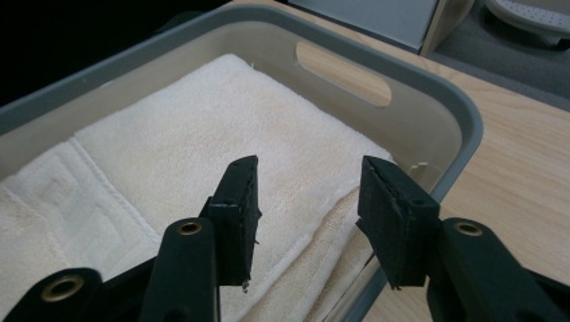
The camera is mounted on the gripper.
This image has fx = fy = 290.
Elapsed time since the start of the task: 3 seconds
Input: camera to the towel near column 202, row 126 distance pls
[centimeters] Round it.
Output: Approximately 17 cm.
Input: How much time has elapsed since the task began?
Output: 3 seconds.
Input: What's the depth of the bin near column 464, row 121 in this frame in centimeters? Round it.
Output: Approximately 15 cm.
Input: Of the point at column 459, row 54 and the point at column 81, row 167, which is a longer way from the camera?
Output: The point at column 459, row 54.
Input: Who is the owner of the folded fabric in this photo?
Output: The photo does not show who owns the fabric, so I cannot tell.
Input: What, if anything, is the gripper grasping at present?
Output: The gripper does not appear to be grasping anything, as its fingers are open with a gap between them.
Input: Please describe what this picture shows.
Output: A dark two-fingered gripper is positioned over a grey-rimmed plastic container holding folded, cream-coloured towels, which rests on a light wooden surface.
